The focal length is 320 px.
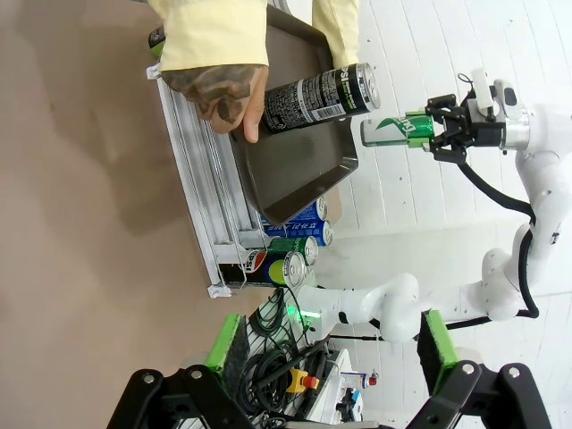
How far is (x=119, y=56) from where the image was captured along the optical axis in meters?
0.38

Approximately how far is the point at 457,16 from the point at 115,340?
2032 mm

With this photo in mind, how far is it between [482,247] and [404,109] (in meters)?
0.94

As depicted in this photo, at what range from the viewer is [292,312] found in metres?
1.01

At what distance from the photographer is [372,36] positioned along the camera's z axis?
64.88 inches

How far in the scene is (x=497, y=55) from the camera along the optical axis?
1362 millimetres

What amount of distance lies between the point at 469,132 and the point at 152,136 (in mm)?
507

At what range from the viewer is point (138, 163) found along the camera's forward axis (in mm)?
412

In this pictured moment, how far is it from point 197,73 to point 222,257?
0.33 metres

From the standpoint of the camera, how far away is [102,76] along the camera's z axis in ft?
1.17

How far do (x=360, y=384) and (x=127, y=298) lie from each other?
43.18 inches

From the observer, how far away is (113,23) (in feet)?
1.19

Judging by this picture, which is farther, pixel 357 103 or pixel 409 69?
pixel 409 69

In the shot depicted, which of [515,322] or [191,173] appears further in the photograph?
[515,322]

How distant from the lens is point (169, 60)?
0.24 metres

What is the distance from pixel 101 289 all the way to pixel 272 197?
24.6 cm

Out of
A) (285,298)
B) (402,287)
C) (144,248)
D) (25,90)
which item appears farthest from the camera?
(285,298)

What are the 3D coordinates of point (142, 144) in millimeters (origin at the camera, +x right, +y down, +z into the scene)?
(-199, -104, 418)

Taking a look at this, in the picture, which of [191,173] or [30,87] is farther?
[191,173]

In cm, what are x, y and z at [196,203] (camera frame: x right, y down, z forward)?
(-13.8, -2.3, 49.4)

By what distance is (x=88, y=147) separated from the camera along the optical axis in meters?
0.34

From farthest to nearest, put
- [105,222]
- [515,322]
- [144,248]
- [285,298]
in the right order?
[515,322] > [285,298] > [144,248] > [105,222]

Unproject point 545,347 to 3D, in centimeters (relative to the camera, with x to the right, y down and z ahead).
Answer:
(194.4, 96.0, 170.5)
